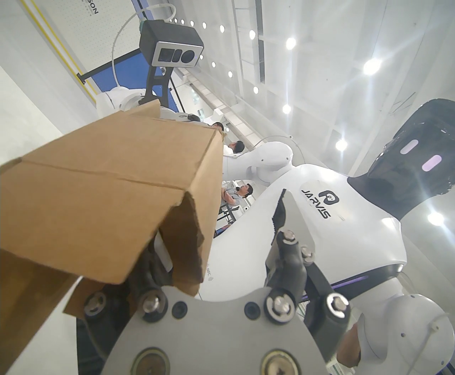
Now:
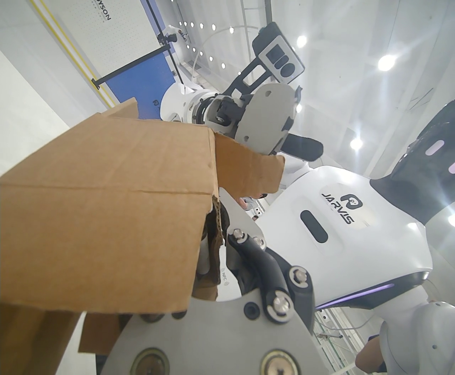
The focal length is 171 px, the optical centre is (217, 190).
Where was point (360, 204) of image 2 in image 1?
[337, 200]
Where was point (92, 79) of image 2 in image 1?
[78, 74]
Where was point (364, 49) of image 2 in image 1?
[350, 53]
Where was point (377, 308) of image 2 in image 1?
[354, 299]
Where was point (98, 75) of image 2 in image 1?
[84, 69]
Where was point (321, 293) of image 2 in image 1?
hidden
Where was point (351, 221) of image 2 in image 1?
[328, 216]
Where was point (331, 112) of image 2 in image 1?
[318, 113]
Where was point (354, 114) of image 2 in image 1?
[339, 116]
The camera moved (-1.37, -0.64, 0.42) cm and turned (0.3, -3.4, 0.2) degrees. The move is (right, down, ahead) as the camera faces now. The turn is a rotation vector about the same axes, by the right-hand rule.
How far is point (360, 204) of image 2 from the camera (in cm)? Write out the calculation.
Match in image 1: (337, 200)
Lens distortion: too large to triangulate
Estimated depth ≈ 28.8 cm
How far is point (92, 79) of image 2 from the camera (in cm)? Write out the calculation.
Match in image 1: (78, 74)
Lens distortion: too large to triangulate
Estimated depth ≈ 219.6 cm
